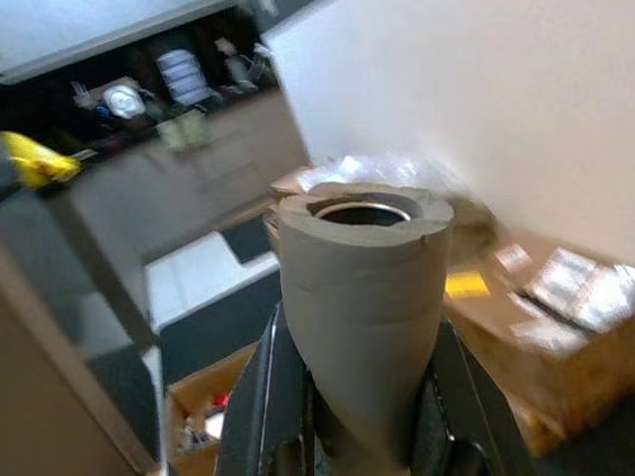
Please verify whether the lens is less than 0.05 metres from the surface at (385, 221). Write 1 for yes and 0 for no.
0
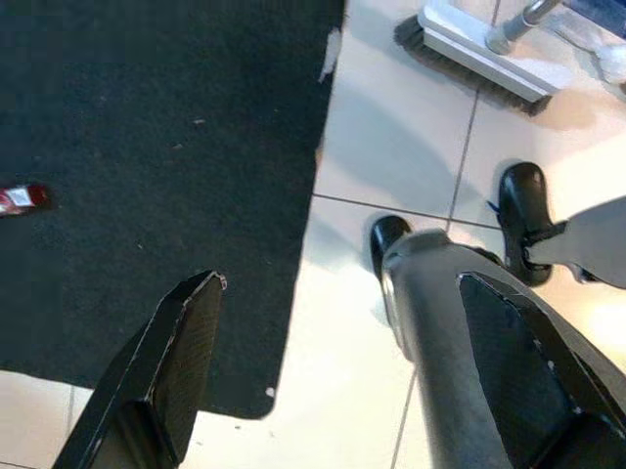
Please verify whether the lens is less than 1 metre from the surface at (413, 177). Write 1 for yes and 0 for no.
1
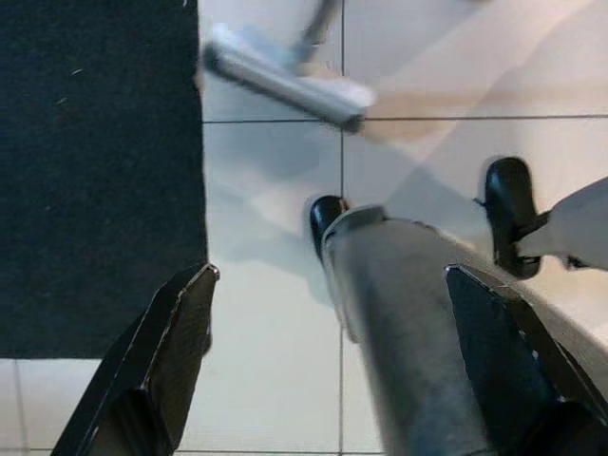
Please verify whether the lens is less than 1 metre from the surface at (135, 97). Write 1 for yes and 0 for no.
1
